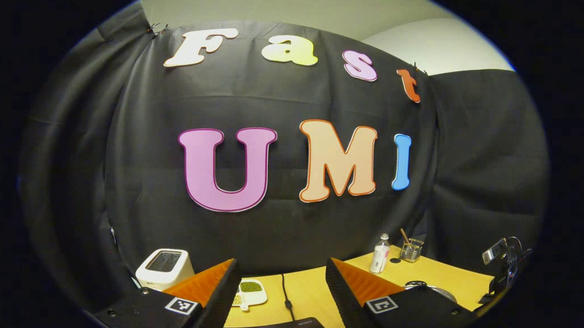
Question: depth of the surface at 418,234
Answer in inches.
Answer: 32.1

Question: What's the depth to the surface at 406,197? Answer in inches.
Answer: 29.5

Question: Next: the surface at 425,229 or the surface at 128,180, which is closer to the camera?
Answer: surface at 128,180

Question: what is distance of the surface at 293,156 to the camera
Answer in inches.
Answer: 22.5

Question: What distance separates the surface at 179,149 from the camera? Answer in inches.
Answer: 18.6

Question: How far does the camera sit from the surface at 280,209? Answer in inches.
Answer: 21.9

